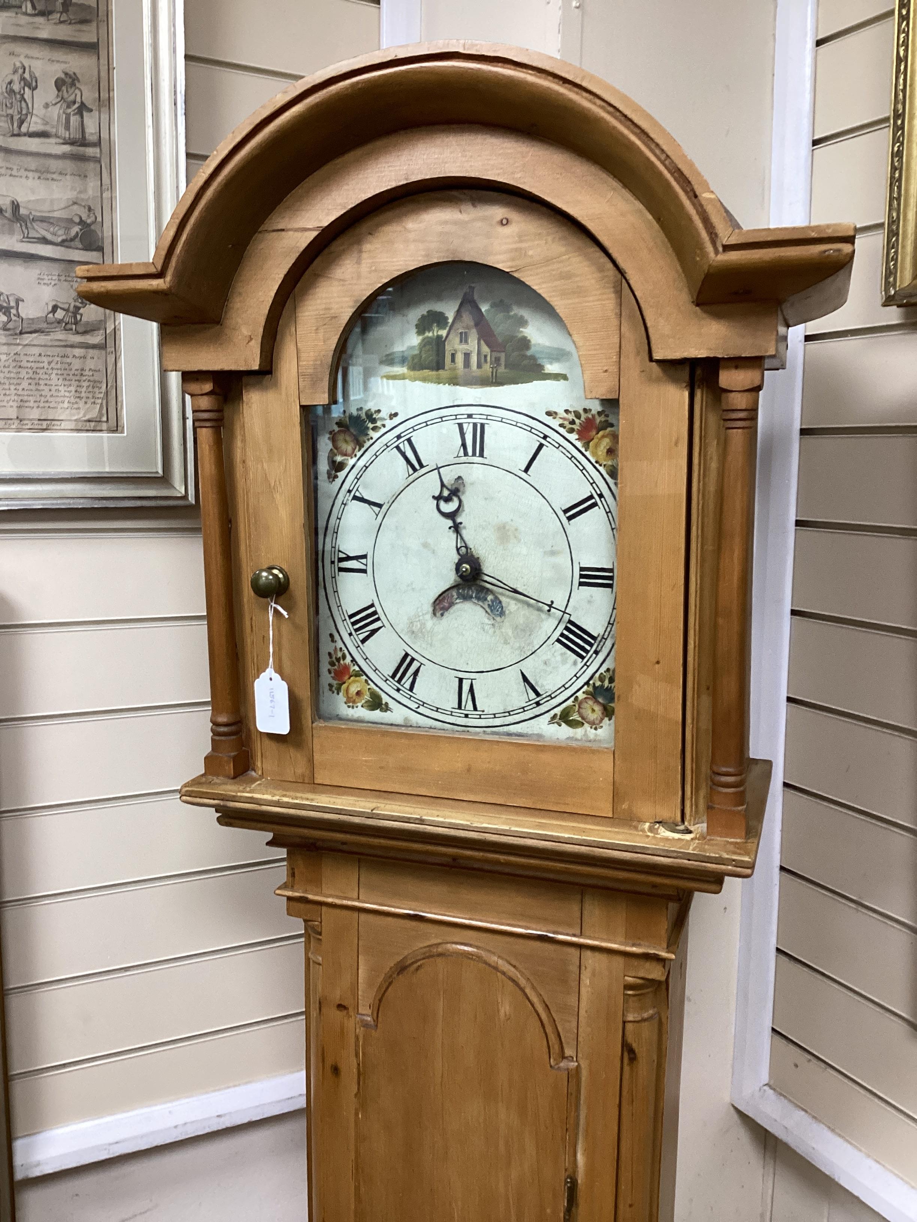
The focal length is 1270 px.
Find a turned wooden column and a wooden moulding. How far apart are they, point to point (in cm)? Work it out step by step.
Turned wooden column: at (732, 604), depth ~ 111.9 cm
Wooden moulding: at (482, 104), depth ~ 109.0 cm
Difference in the image plane ~ 48.2 cm
Depth difference = 111.9 - 109.0 = 2.9 cm
Straight-line distance = sqrt(difference in the image plane**2 + depth difference**2) = sqrt(48.2**2 + 2.9**2) = 48.3 cm
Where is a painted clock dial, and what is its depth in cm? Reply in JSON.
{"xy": [467, 516], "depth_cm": 119.6}
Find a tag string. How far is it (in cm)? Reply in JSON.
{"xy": [270, 628], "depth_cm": 125.5}
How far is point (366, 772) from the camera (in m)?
1.248
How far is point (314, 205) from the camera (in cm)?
116.5
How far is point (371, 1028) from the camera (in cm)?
130.5
